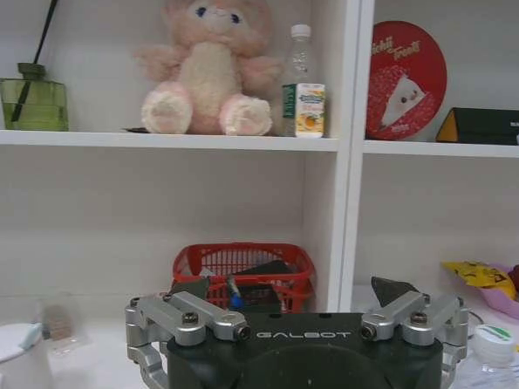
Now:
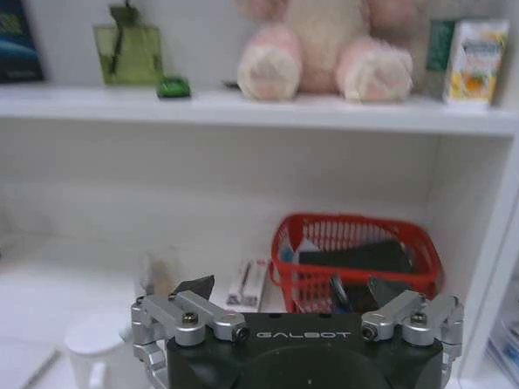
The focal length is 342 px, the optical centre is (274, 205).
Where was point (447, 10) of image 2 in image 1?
[291, 80]
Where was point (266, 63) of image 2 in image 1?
[165, 103]
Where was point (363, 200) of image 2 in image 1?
[251, 228]
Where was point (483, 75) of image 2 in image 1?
[315, 116]
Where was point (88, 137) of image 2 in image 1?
out of view
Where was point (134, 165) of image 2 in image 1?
[29, 209]
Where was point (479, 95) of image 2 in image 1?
[314, 129]
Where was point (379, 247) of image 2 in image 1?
[267, 266]
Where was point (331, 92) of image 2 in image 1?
[215, 133]
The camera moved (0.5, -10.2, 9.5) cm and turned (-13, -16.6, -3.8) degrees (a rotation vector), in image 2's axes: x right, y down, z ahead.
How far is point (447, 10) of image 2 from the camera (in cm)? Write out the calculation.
In image 1: (291, 80)
Lens distortion: small
Corrected for the turn = (291, 80) rotated by (13, 16.6, 3.8) degrees = (417, -26)
Shift in y = -26 - 10 = -36 px
Pixels from centre = -26 - 205 = -231 px
Depth = (focal length · move down - pixels from centre · move ahead) / shift = (342 · (-10.2) - (-231) · 9.5) / (-36) = (-3488.4 - (-2194.5)) / (-36) = -1293.9 / (-36) = 35.9 cm
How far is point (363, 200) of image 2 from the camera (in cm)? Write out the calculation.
In image 1: (251, 228)
Lens distortion: small
Corrected for the turn = (251, 228) rotated by (13, 16.6, 3.8) degrees = (353, 151)
Shift in y = 151 - 200 = -49 px
Pixels from centre = 151 - 205 = -54 px
Depth = (focal length · move down - pixels from centre · move ahead) / shift = (342 · (-10.2) - (-54) · 9.5) / (-49) = (-3488.4 - (-513)) / (-49) = -2975.4 / (-49) = 60.7 cm
